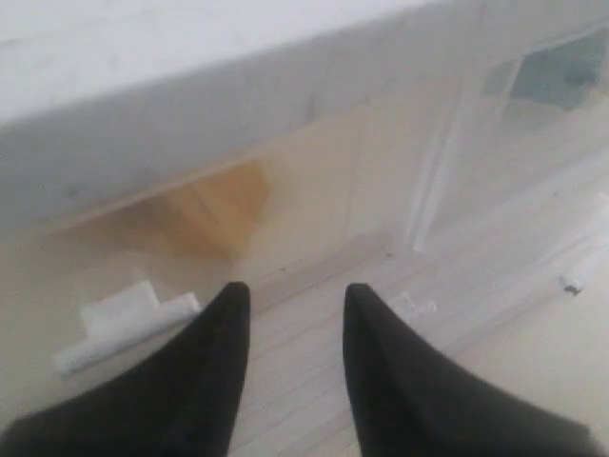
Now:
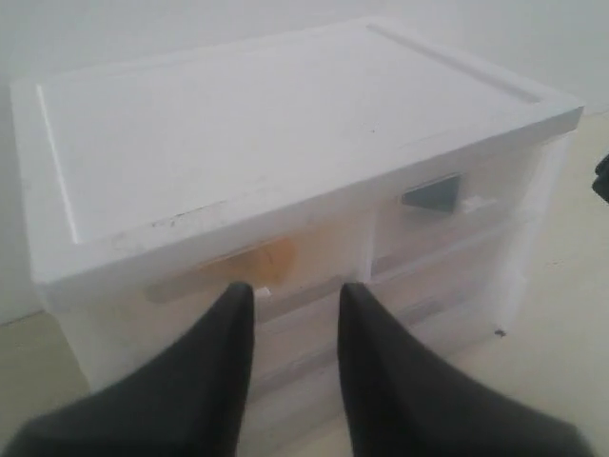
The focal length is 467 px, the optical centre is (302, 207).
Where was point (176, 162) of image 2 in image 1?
out of view
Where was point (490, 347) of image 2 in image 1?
[559, 312]
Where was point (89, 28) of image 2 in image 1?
out of view
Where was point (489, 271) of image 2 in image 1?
[594, 208]
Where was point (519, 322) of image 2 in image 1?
[597, 273]
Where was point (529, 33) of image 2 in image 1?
out of view
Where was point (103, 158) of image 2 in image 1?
out of view
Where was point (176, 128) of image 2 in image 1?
out of view
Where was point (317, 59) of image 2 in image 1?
out of view
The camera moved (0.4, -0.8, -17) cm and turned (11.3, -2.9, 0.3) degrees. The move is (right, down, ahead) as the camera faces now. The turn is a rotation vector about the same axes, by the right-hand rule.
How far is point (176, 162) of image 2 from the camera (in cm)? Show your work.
Match in image 1: out of view, so can't triangulate
Estimated depth ≈ 29.0 cm
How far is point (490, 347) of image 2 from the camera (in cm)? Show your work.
Match in image 1: (559, 312)
Lens distortion: small
Without the rotation = (559, 312) rotated by (-11.3, 2.9, -0.3) degrees = (611, 418)
Shift in x = 611 - 490 = 121 px
Pixels from centre = 611 - 302 = 309 px
Depth = (focal length * move right - pixels from centre * move ahead) / shift = (467 * 0.4 - 309 * (-17)) / 121 = (186.8 - (-5253)) / 121 = 5439.8 / 121 = 45.0 cm
